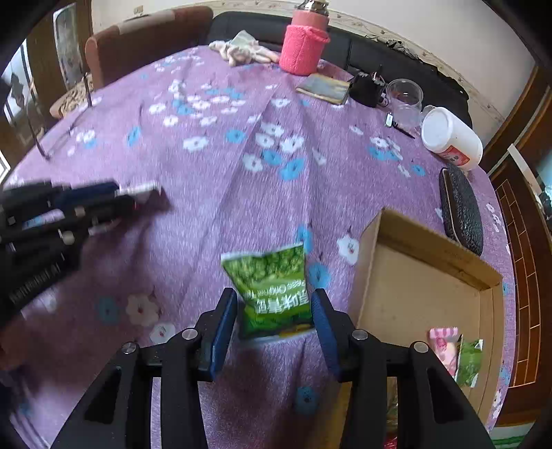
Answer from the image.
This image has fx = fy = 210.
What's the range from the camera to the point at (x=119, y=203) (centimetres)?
About 11.9 centimetres
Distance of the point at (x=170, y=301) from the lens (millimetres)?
About 127 millimetres
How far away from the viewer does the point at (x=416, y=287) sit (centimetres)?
About 15.2 centimetres
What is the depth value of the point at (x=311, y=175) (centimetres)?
About 17.8 centimetres
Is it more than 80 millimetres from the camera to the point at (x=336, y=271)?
Yes
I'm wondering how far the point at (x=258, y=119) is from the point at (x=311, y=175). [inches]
About 4.0 inches
